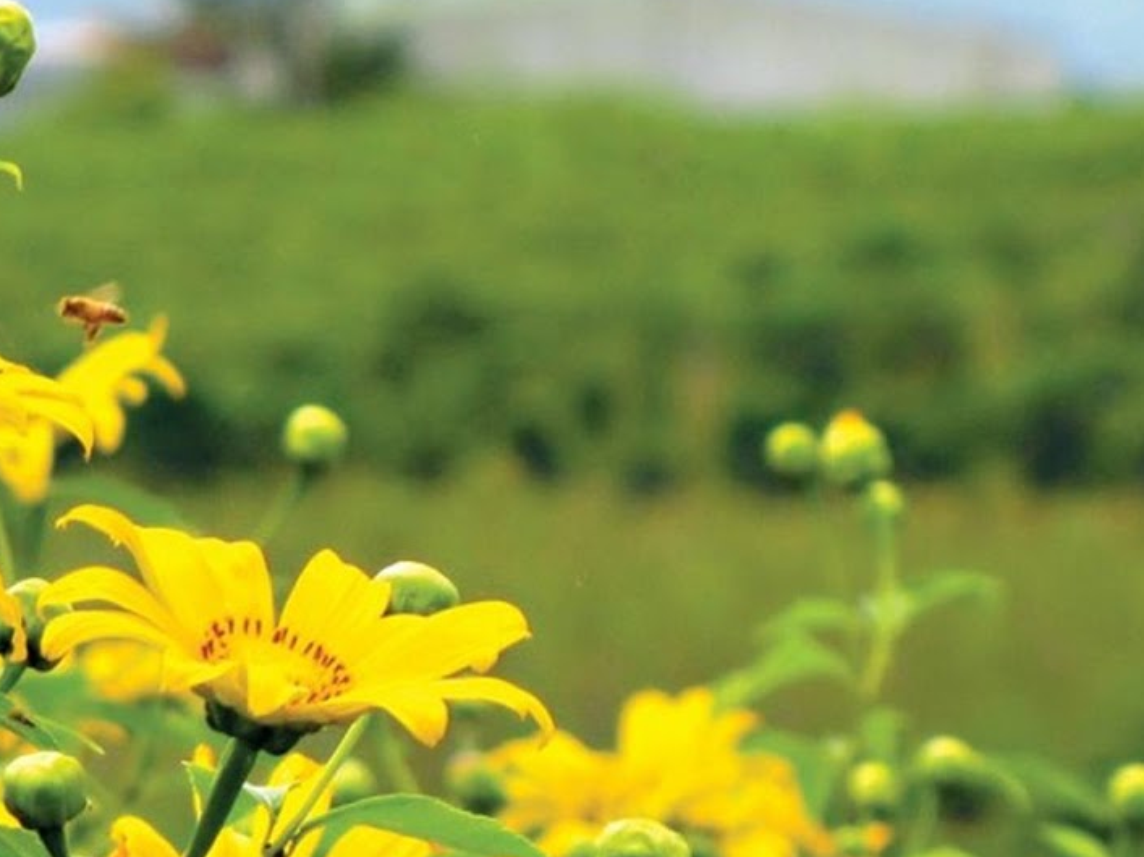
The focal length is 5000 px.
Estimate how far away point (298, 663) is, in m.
0.966
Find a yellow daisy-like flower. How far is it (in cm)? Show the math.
Pixel: (285, 636)
Edge pixels: (47, 589), (544, 709)
Size in the image = sqrt((544 - 47)^2 + (709 - 589)^2) = 511 px
Actual size ≈ 10.0 cm
Depth = focal length * actual size / size in the image = 5000 * 10.0 / 511 = 97.8 cm
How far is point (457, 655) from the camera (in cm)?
96.7
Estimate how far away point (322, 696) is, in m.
0.955
